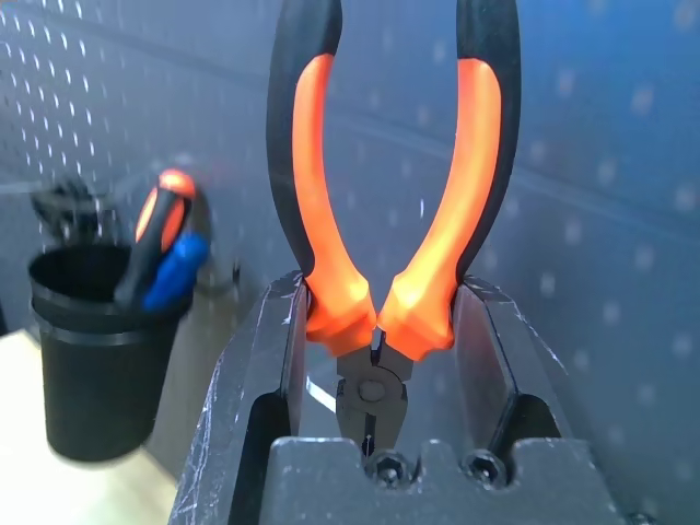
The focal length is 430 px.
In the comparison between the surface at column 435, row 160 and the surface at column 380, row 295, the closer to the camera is the surface at column 435, row 160.
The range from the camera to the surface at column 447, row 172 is 19 centimeters.
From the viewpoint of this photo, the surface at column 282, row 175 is 10 centimeters away.
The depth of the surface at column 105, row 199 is 36 centimeters.
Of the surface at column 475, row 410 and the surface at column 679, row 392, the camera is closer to the surface at column 475, row 410.
